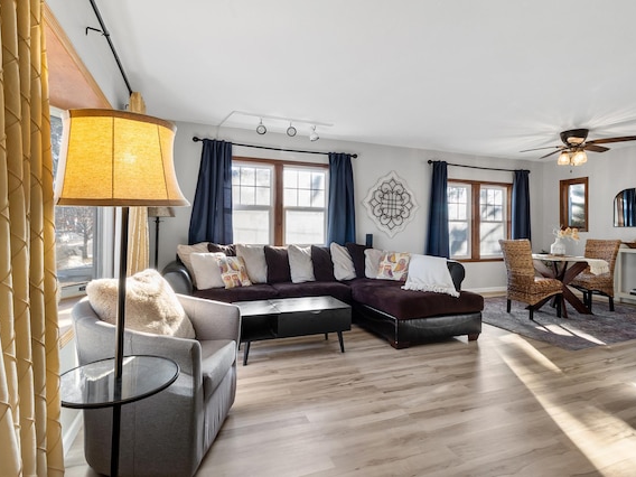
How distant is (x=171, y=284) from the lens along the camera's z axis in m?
3.37

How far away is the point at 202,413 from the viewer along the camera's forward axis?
1621mm

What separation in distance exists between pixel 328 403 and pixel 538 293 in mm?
3292

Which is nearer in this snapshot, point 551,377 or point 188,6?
point 188,6

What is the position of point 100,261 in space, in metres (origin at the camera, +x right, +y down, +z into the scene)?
(-1.79, 0.19, 3.02)

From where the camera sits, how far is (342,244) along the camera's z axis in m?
5.20

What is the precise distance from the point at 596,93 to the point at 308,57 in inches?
108

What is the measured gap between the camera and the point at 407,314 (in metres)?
3.30

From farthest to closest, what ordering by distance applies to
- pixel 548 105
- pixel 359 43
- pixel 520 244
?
pixel 520 244, pixel 548 105, pixel 359 43

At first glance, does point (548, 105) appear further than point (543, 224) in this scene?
No

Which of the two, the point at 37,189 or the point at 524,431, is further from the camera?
the point at 524,431

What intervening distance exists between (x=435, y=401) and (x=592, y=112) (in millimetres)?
3645

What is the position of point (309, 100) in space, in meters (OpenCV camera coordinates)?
(-0.09, -1.41, 3.73)

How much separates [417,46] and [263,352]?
8.99 ft

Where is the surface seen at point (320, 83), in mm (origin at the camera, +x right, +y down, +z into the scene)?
(26, -1398, 3297)

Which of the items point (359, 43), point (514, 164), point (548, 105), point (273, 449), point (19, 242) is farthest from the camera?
point (514, 164)

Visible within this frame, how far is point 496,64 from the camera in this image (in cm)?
287

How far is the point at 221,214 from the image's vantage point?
15.1 ft

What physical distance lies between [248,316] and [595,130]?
4.83 metres

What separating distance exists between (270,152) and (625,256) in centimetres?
550

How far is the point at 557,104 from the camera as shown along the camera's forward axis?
374 centimetres

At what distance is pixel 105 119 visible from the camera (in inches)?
43.4

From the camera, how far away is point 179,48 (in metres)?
2.68
